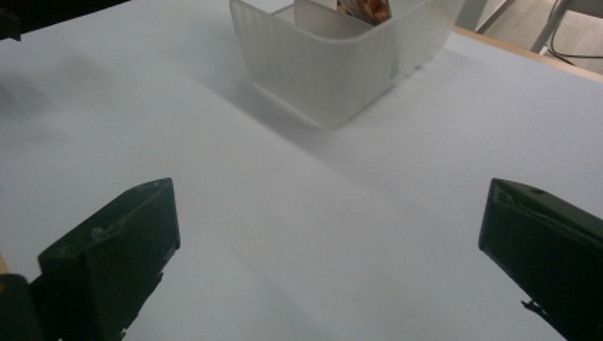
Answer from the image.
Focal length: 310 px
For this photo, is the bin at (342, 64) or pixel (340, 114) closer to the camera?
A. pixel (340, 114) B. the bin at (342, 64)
B

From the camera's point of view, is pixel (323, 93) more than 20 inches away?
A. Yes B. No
B

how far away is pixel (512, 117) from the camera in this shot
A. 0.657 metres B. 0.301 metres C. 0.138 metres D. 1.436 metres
B

